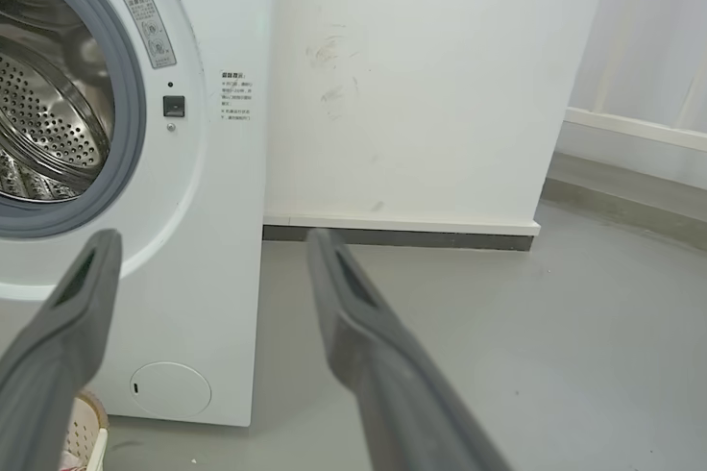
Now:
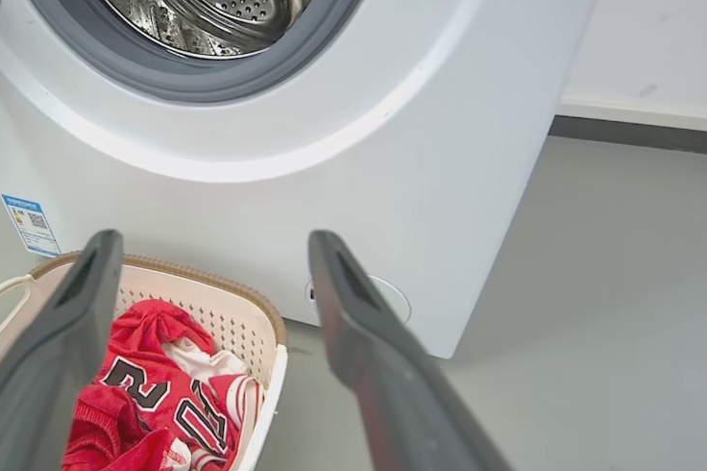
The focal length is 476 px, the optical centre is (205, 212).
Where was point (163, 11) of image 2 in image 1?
[4, 159]
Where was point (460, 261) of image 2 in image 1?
[235, 342]
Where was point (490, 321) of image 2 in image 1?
[283, 392]
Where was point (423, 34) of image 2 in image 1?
[176, 188]
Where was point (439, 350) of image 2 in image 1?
[241, 421]
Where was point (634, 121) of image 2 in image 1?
[376, 229]
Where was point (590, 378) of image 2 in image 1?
[354, 424]
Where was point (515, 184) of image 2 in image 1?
[253, 282]
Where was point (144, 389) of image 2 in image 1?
out of view
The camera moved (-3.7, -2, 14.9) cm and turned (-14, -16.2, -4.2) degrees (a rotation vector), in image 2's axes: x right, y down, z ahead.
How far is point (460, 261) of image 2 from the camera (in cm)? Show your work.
Same point in image 1: (235, 342)
Lens distortion: small
Without the rotation = (235, 342) rotated by (14, 16.2, 4.2) degrees = (367, 233)
Parallax in x = 367 - 460 = -93 px
Pixels from centre = 367 - 205 = 162 px
Depth = (focal length · move right - pixels from centre · move ahead) / parallax = (476 · (-3.7) - 162 · 14.9) / (-93) = (-1761.2 - 2413.8) / (-93) = -4175 / (-93) = 44.9 cm
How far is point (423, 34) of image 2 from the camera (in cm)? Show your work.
Same point in image 1: (176, 188)
Lens distortion: small
Without the rotation = (176, 188) rotated by (14, 16.2, 4.2) degrees = (321, 68)
Parallax in x = 321 - 423 = -102 px
Pixels from centre = 321 - 205 = 116 px
Depth = (focal length · move right - pixels from centre · move ahead) / parallax = (476 · (-3.7) - 116 · 14.9) / (-102) = (-1761.2 - 1728.4) / (-102) = -3489.6 / (-102) = 34.2 cm
